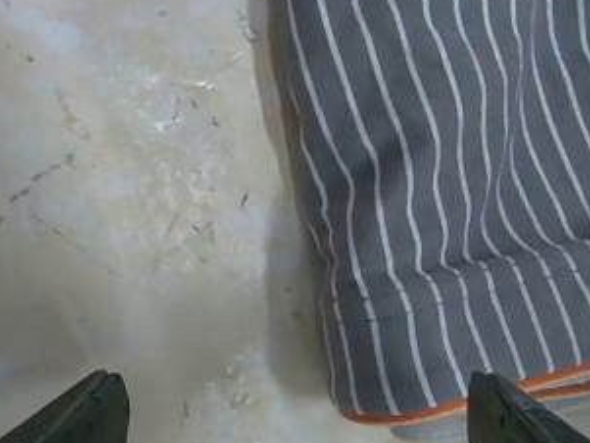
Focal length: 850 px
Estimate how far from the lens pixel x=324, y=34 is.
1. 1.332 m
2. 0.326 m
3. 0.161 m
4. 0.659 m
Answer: 3
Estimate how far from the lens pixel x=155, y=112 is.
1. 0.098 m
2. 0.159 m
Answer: 2
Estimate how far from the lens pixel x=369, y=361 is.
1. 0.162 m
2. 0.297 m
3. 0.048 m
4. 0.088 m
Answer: 1
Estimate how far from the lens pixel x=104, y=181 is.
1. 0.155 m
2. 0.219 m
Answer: 1
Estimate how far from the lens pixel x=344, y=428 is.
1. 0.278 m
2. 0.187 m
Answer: 2
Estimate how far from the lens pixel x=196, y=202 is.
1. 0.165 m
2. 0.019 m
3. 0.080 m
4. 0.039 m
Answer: 1
